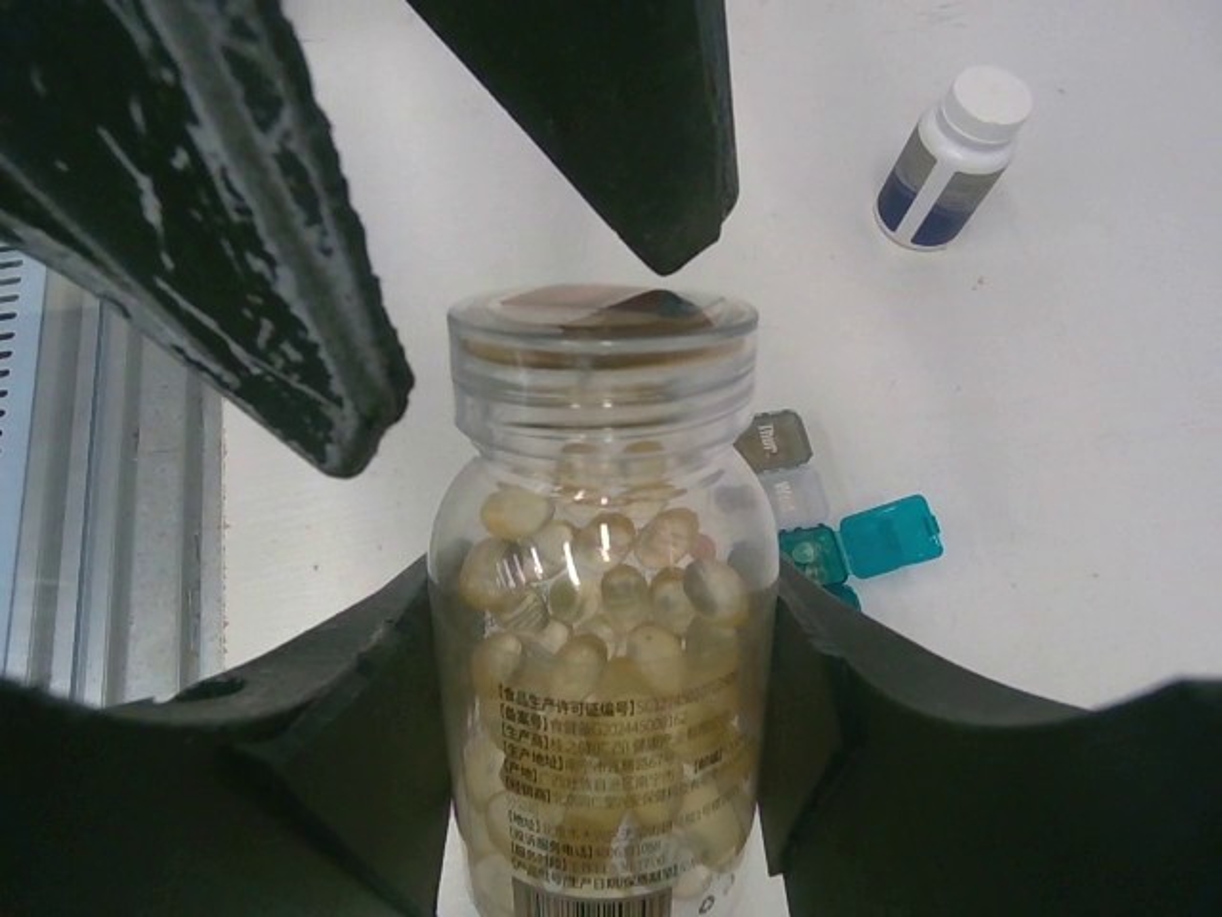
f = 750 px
The real-world width of the small white bottle seen at 948,155 is close to 4.8cm.
Checking the small white bottle seen at 948,155 against the lid seen at 602,354, the farther from the camera turns out to be the small white bottle.
